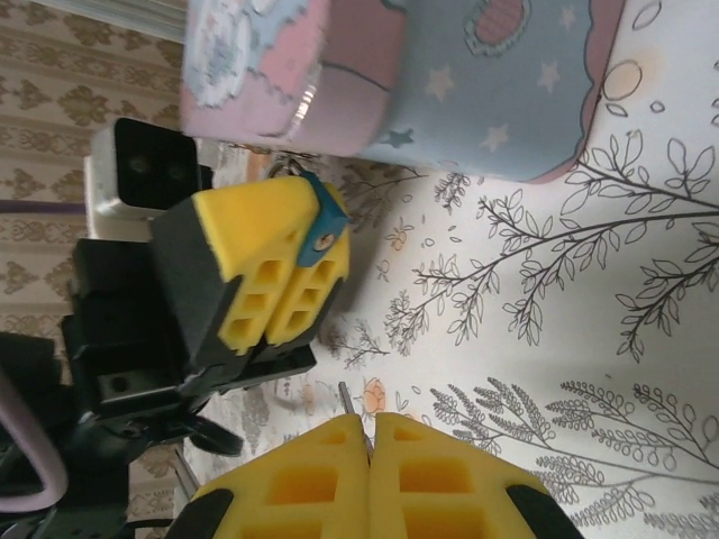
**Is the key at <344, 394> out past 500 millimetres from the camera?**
No

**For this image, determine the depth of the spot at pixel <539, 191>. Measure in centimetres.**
I'd estimate 12.0 centimetres.

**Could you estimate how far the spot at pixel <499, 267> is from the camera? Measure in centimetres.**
I'd estimate 13.2 centimetres.

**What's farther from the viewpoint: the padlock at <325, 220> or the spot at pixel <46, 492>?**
The spot at pixel <46, 492> is farther.

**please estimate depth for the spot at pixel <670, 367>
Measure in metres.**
Its depth is about 0.090 metres.

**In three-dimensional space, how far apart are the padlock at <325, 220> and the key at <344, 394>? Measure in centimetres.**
Looks like 10.3 centimetres.

